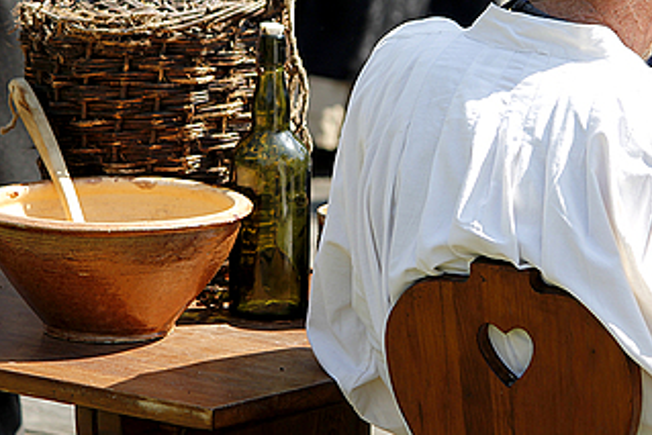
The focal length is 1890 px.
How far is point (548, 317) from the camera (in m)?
1.52
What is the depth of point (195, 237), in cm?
170.0
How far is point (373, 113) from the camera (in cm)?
171.0
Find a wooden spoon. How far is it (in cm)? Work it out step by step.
Position in the image: (45, 143)
Endpoints: (15, 78), (80, 219)
Span in the image = sqrt((80 - 15)^2 + (219 - 78)^2) = 155 px
Real span ≈ 15.0 cm
Distance = focal length * real span / span in the image = 1890 * 15.0 / 155 = 182.9 cm
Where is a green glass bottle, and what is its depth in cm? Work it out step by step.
Position in the image: (272, 199)
Endpoints: (270, 317), (272, 23)
Span in the image = sqrt((272 - 270)^2 + (317 - 23)^2) = 294 px
Real span ≈ 28.5 cm
Distance = focal length * real span / span in the image = 1890 * 28.5 / 294 = 183.2 cm
